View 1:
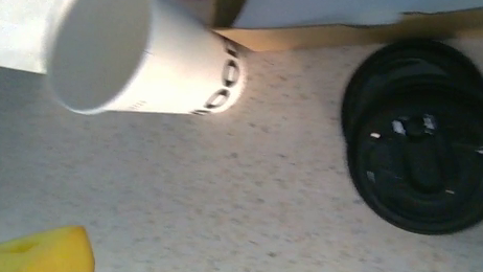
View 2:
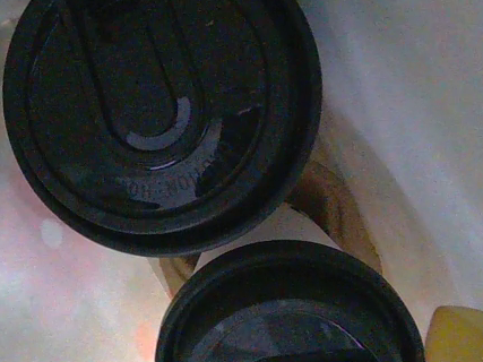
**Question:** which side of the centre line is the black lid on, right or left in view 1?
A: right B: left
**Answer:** A

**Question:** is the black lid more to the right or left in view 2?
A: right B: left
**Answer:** B

